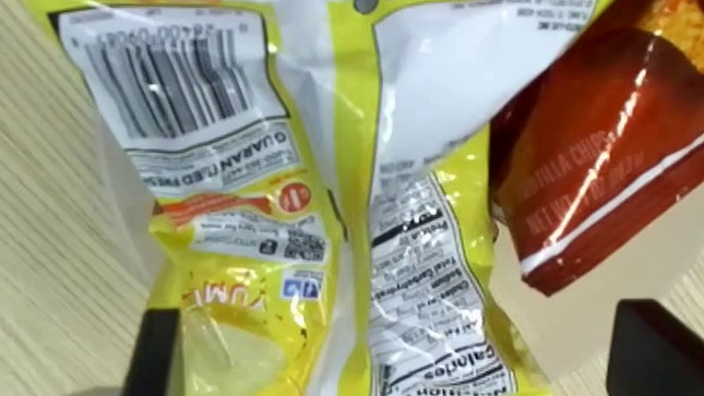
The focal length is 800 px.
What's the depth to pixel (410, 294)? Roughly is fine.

8 in

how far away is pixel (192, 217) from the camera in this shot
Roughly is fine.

8 in

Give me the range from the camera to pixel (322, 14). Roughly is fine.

7 in

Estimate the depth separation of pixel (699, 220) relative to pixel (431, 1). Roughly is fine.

7 in

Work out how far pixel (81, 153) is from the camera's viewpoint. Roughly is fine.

12 in

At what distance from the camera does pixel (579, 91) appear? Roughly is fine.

8 in

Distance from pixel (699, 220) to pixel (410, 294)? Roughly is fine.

8 in

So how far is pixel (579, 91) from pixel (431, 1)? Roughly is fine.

2 in

